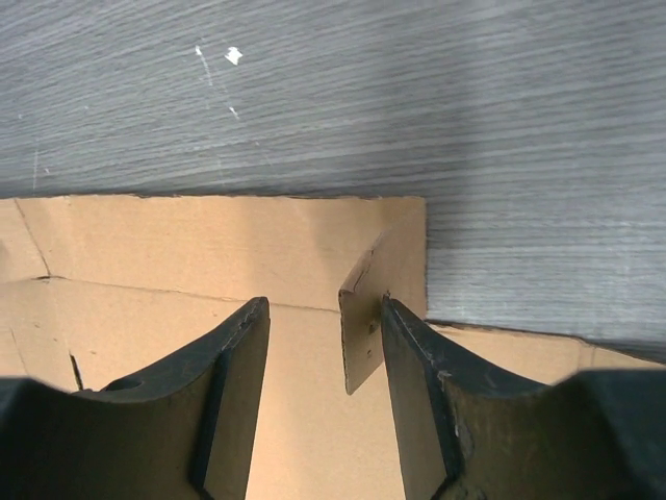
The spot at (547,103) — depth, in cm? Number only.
14.5
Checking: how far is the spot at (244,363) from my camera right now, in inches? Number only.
4.1
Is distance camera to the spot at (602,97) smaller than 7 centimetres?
No
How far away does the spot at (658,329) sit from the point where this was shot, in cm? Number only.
15.3
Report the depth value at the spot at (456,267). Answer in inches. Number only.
6.9
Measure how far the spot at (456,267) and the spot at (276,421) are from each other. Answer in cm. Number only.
14.2
